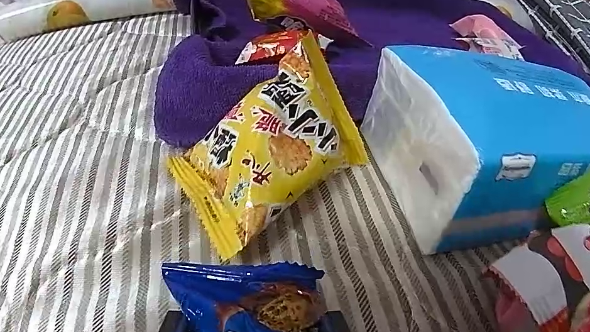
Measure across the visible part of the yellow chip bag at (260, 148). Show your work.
Actual size ≈ 7.9 cm
Endpoints: (190, 198), (339, 93)
Size in the image = √((339 - 190)² + (198 - 93)²) = 182 px
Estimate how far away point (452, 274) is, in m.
0.144
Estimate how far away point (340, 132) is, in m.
0.163
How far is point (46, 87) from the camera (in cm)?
24.8
